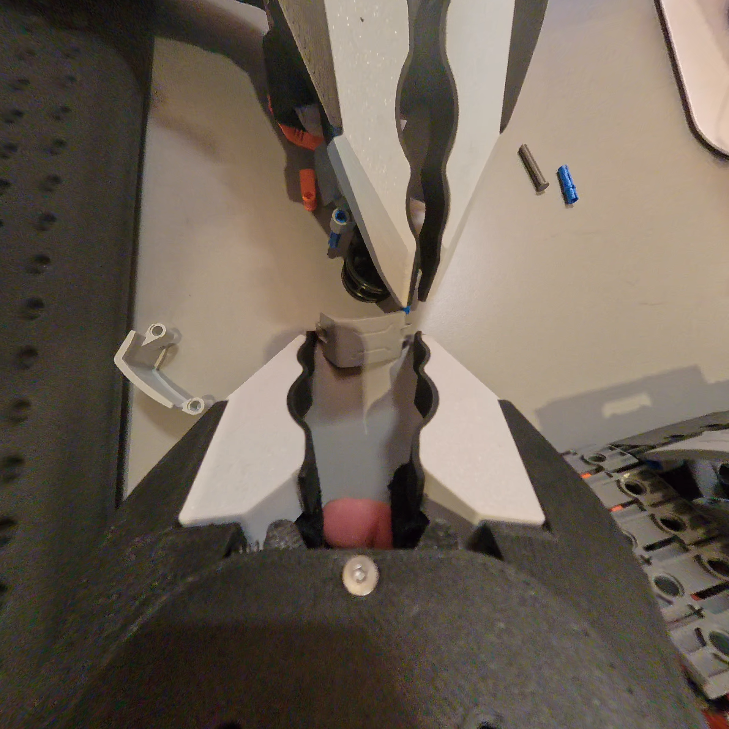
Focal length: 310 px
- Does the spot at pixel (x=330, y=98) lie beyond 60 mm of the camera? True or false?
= true
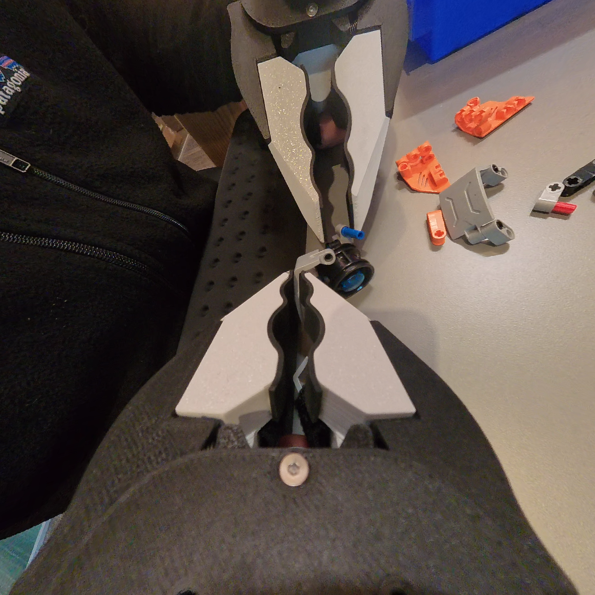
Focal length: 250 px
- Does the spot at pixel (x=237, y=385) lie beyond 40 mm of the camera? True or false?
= true
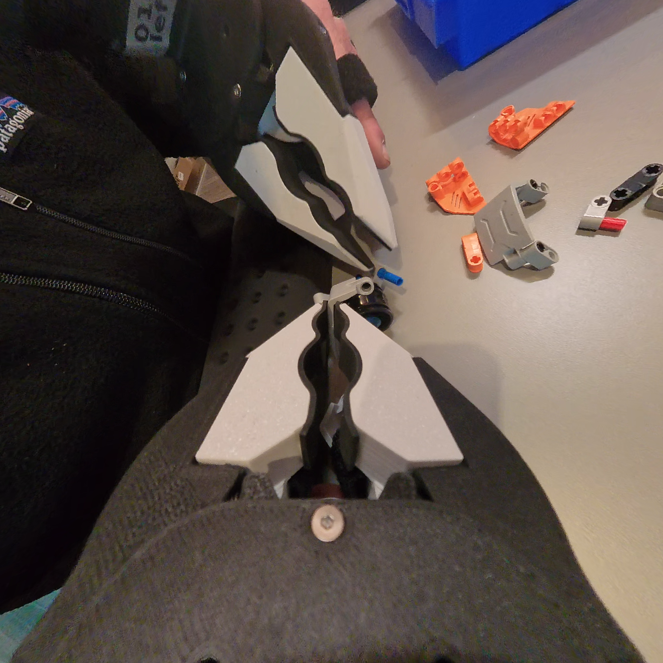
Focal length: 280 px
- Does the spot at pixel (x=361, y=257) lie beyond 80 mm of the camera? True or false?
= true
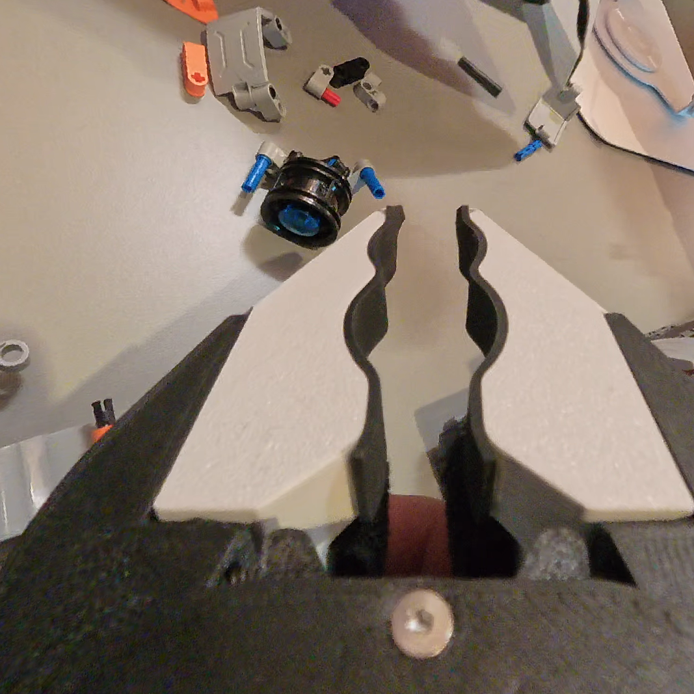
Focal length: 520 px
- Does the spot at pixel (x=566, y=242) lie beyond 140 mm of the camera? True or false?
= true
